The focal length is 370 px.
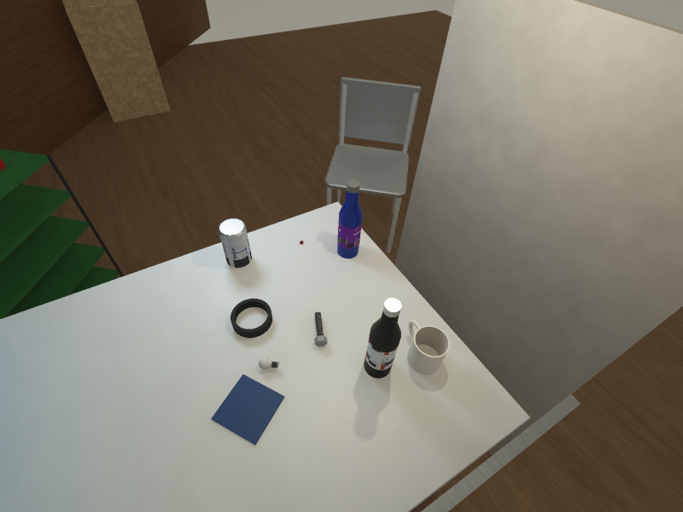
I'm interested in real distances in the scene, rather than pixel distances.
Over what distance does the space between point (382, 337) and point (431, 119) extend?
769 millimetres

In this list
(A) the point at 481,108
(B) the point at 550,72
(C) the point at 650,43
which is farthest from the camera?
(A) the point at 481,108

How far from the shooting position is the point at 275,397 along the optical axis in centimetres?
75.9

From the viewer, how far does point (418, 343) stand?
2.788 feet

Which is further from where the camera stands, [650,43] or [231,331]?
[231,331]

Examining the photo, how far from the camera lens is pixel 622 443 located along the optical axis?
160.7 centimetres

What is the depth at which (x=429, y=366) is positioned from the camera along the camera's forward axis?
780mm

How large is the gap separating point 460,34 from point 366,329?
78.7cm

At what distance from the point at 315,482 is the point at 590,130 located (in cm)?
87.6

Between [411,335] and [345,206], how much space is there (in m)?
0.344

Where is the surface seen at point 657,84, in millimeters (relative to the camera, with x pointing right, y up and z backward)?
(552, 299, -652)

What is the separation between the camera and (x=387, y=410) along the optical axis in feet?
2.474

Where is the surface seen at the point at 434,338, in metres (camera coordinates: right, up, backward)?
(0.206, -0.181, -0.822)

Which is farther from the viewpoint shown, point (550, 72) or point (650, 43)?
point (550, 72)

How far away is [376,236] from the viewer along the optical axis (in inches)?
94.02

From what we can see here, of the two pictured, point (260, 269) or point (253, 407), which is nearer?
point (253, 407)

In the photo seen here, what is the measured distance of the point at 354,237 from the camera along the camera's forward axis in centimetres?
97.0

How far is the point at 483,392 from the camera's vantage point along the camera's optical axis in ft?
2.586

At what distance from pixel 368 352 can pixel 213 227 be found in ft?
6.168

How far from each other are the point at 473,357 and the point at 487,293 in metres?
0.436

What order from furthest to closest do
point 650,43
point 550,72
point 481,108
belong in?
1. point 481,108
2. point 550,72
3. point 650,43

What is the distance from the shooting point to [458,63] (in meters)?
0.999

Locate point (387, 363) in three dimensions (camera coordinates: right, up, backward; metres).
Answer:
(0.092, -0.218, -0.753)
